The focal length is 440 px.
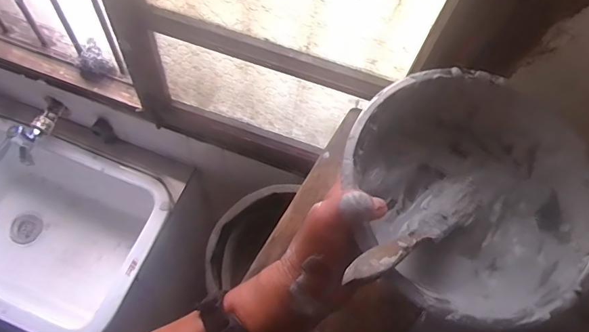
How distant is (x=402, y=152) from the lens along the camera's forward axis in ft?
1.354

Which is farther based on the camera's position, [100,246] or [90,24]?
[100,246]

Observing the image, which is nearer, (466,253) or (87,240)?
(466,253)

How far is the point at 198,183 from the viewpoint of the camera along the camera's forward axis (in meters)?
0.932

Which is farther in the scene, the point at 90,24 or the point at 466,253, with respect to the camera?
the point at 90,24

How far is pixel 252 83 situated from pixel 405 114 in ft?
1.036

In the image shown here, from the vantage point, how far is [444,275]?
362 mm

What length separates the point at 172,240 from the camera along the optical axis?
0.893 metres

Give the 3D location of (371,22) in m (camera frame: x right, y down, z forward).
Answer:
(0.082, -0.155, 0.483)

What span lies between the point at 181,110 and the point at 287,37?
0.957 feet

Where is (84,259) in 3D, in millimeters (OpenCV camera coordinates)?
(-483, 215, 983)

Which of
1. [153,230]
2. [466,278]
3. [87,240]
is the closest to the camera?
[466,278]

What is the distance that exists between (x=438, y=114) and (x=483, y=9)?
97mm

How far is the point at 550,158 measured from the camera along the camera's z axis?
1.290 ft

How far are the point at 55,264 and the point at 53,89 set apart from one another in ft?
1.310

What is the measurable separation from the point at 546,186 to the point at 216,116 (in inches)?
20.43

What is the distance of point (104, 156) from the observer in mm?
898

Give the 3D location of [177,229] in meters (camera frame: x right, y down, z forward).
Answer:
(-0.244, 0.132, 0.903)

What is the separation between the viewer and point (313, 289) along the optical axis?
0.329 m

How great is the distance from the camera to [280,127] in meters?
0.732

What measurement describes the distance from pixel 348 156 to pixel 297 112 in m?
0.337

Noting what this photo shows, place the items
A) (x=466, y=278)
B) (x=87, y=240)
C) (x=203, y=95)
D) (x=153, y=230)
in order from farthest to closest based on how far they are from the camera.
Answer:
(x=87, y=240), (x=153, y=230), (x=203, y=95), (x=466, y=278)

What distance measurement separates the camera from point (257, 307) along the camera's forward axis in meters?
0.330
